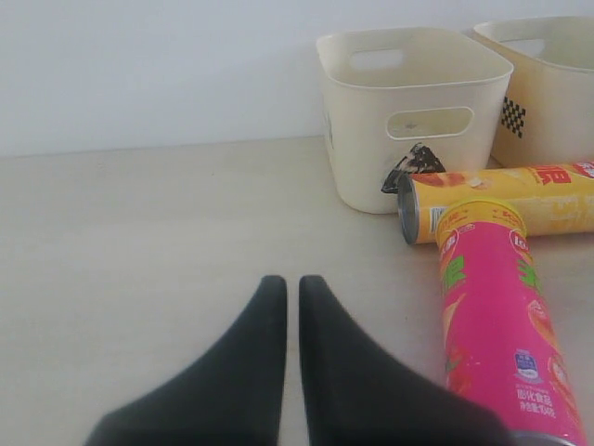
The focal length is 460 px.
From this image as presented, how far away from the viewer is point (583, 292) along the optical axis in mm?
385

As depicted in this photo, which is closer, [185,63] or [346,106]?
[346,106]

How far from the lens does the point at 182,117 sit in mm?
665

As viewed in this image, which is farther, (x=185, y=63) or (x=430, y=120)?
(x=185, y=63)

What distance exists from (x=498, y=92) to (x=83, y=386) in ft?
1.39

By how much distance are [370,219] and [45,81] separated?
469 millimetres

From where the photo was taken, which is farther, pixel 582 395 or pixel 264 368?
pixel 582 395

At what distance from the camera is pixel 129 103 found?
2.120 ft

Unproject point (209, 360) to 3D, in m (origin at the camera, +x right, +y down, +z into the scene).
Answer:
(-0.014, 0.026, 0.075)

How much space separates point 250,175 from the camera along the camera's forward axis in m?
0.60

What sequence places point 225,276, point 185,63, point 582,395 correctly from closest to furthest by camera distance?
point 582,395 < point 225,276 < point 185,63

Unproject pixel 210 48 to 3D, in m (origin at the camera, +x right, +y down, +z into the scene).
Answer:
(-0.114, -0.205, 0.615)

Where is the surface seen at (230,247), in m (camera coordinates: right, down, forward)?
(-0.066, 0.047, 0.467)

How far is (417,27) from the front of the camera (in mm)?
614

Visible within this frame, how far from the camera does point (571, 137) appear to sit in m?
0.46

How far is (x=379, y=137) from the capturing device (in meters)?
0.44

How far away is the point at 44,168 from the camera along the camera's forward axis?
645 millimetres

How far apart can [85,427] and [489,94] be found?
1.369ft

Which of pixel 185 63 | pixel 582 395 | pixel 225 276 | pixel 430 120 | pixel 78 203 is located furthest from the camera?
pixel 185 63

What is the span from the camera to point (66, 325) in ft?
1.27

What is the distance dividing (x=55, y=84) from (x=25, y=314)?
350 mm

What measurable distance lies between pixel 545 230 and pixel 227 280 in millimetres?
290

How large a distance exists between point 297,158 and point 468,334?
1.292 feet
